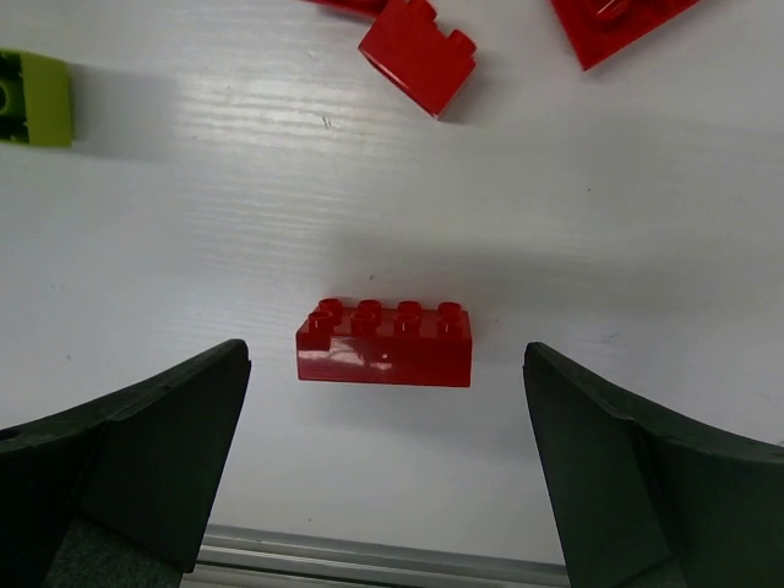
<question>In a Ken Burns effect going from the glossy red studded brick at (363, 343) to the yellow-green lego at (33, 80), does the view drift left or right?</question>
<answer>left</answer>
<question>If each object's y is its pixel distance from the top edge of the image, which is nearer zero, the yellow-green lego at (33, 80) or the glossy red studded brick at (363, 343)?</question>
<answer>the yellow-green lego</answer>
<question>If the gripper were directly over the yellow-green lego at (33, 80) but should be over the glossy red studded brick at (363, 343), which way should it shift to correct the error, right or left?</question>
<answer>right</answer>
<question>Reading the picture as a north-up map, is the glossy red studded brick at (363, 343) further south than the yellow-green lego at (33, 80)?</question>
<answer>yes</answer>
